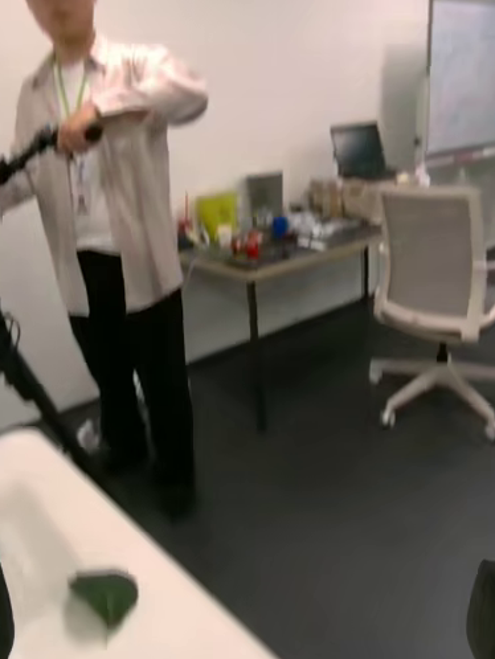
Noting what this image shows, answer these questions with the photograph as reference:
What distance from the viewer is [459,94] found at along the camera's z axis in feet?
11.31

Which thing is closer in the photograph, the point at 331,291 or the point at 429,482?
the point at 429,482

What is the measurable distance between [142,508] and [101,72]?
56.84 inches

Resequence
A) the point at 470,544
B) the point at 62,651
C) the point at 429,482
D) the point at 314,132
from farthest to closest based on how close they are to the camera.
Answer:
the point at 314,132 > the point at 429,482 > the point at 470,544 > the point at 62,651

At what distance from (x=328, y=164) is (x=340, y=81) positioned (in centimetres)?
48.4

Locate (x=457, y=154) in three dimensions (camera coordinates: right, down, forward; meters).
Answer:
(1.435, -1.203, 3.583)

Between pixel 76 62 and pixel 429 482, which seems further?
pixel 429 482

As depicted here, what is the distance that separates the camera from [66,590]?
0.63 m

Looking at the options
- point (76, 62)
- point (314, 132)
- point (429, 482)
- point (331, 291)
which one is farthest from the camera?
point (331, 291)

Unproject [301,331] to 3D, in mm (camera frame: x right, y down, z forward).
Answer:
(339, 12, 3334)

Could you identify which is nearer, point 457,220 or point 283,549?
point 283,549

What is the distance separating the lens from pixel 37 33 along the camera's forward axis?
2083mm

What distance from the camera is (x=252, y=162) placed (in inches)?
112.55

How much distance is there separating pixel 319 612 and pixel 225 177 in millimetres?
2103

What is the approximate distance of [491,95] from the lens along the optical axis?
3.63 m

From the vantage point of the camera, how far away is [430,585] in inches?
59.24

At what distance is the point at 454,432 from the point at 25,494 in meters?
1.84

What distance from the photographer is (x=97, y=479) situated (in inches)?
50.85

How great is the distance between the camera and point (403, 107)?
344.5 cm

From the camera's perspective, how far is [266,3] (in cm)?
266.3

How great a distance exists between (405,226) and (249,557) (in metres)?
1.36

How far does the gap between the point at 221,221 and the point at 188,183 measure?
0.28m

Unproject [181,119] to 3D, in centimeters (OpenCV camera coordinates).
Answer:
(-17.7, -56.8, 138.9)
